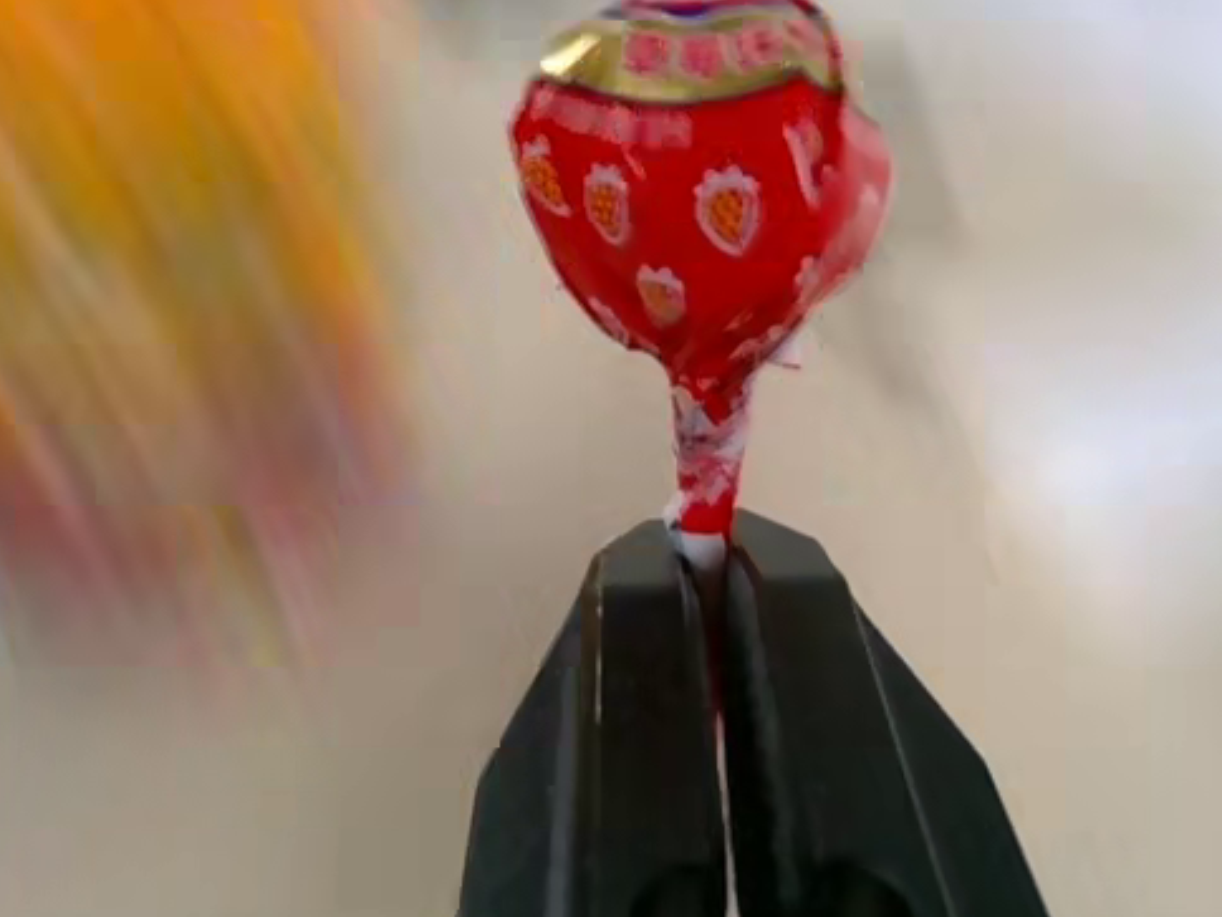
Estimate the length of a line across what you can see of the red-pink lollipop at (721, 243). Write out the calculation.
True span ≈ 2.8 cm
Edge pixels: (585, 310), (889, 162)
Apparent span = √((889 - 585)² + (310 - 162)²) = 338 px
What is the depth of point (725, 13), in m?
0.08
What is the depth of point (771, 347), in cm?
8.2
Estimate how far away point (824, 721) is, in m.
0.07
